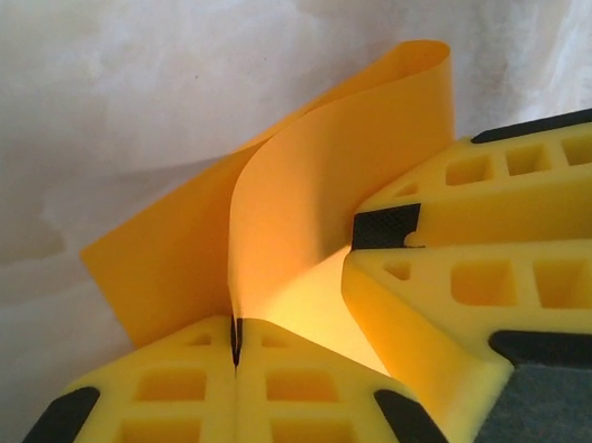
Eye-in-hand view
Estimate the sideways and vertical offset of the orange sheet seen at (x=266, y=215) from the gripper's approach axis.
Right by 6 mm / up by 24 mm

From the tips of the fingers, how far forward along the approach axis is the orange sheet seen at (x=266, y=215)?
Roughly 13 mm

